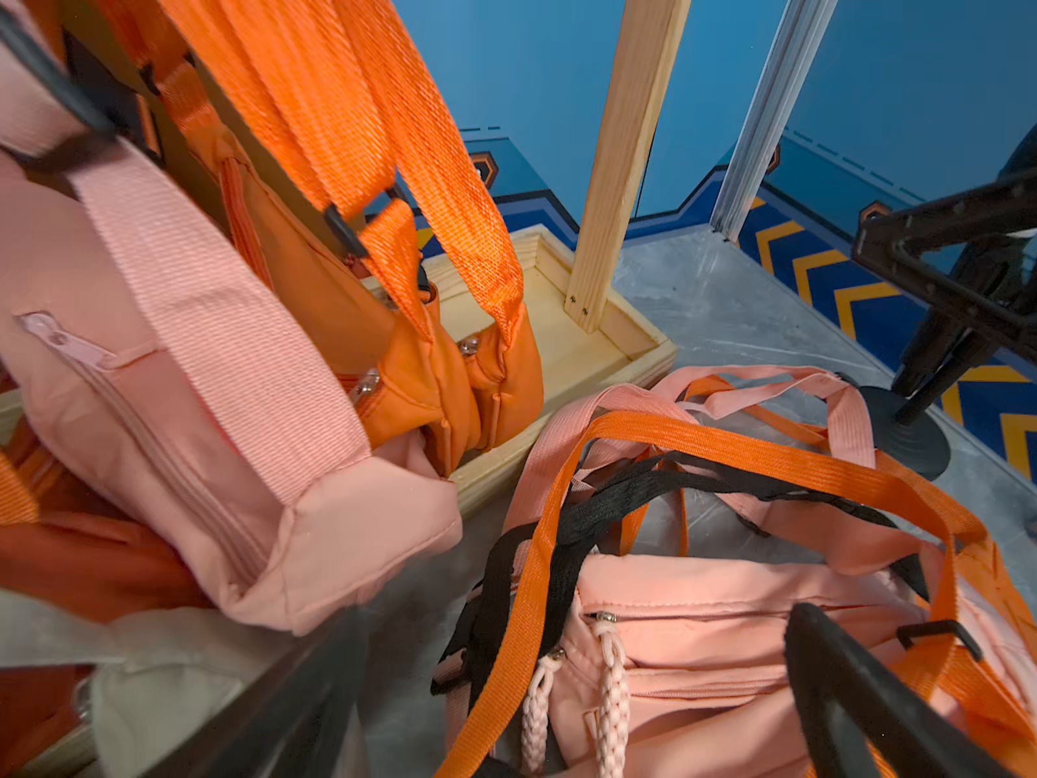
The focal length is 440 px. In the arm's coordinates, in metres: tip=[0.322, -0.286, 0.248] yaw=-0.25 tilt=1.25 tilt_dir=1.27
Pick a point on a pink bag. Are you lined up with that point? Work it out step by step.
Pink bag: at (140, 298)
Where the gripper would land if it went straight down: (518, 757)
Gap right in the picture ≈ -0.129 m
Gap up in the picture ≈ 0.072 m
Picture right, in the arm's axes = (cos(yaw), sin(yaw)) = (cos(-0.25), sin(-0.25)) = (0.969, -0.247)
Picture up, in the arm's axes = (-sin(yaw), cos(yaw)) = (0.247, 0.969)
Move = gap right × picture right + gap up × picture up = -0.129 × (0.969, -0.247) + 0.072 × (0.247, 0.969) = (-0.107, 0.102) m
New position = tip + move = (0.322, -0.286) + (-0.107, 0.102) = (0.215, -0.184) m
Distance to move = √((-0.107)² + 0.102²) = 0.148 m
Lined up (within 0.02 m)? 0.148 ≥ 0.02, so no
